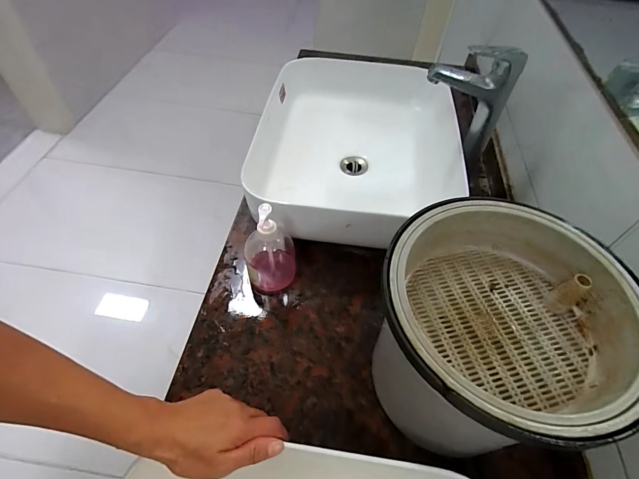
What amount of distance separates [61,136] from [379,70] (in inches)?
67.79

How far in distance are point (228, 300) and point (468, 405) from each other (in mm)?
435

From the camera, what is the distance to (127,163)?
1.83 metres

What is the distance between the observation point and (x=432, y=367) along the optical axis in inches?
12.18

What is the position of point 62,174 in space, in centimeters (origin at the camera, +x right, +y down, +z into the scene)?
(-129.1, -32.8, 182.6)

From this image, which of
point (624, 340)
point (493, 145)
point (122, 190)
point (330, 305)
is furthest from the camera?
point (122, 190)

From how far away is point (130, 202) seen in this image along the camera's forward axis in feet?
6.21

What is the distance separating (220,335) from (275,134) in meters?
0.44

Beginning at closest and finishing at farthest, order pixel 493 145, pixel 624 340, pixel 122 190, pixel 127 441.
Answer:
1. pixel 127 441
2. pixel 624 340
3. pixel 493 145
4. pixel 122 190

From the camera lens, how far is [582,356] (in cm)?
39.0

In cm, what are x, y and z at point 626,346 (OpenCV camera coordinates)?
(29.0, 10.2, 34.4)

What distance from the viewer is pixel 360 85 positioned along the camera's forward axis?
92.7cm

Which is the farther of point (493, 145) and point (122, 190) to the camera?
point (122, 190)

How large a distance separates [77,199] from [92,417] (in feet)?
6.32

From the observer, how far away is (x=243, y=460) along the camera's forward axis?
1.141ft

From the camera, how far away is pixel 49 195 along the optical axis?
184.1cm

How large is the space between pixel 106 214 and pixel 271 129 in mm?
1524

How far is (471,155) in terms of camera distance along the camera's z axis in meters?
0.78

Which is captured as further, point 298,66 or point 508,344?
point 298,66

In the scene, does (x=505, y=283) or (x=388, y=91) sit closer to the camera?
(x=505, y=283)

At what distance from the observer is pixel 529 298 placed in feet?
1.42

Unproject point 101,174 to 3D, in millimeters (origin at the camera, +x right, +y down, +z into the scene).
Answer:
(-1097, -327, 1826)

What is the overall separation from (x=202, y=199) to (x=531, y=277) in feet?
5.38
